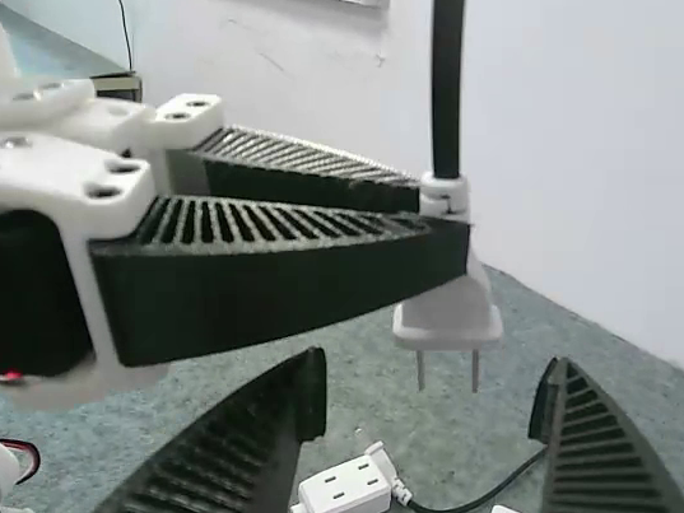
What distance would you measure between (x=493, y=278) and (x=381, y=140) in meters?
0.239

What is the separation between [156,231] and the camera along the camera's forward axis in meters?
0.101

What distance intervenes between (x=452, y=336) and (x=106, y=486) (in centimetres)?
28.9

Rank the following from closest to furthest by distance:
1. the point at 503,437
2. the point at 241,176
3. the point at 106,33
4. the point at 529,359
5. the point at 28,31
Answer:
the point at 241,176 < the point at 503,437 < the point at 529,359 < the point at 106,33 < the point at 28,31

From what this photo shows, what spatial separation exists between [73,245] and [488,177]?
57.3 centimetres

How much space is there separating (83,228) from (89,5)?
1.497 m

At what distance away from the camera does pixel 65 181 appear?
93 millimetres

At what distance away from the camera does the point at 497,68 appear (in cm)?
58.2

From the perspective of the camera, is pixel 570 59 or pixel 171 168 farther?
pixel 570 59

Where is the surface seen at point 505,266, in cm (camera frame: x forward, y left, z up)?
(63.2, -18.2, -1.1)

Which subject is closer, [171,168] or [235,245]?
[235,245]

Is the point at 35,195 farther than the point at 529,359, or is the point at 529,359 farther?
the point at 529,359

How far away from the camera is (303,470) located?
36.6 cm

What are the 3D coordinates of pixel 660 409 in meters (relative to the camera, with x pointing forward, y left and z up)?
(0.453, -0.257, -0.123)

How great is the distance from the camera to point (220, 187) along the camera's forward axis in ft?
0.426

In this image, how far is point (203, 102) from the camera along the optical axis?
14.2 centimetres

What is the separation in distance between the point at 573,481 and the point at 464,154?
581mm

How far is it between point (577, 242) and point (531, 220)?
0.054m

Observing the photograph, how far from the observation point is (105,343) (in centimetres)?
9.8

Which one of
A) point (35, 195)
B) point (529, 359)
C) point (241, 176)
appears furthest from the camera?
point (529, 359)

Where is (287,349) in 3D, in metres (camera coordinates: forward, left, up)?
(0.473, 0.045, -0.076)

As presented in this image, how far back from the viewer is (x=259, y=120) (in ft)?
3.102

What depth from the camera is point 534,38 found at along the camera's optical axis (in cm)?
54.3
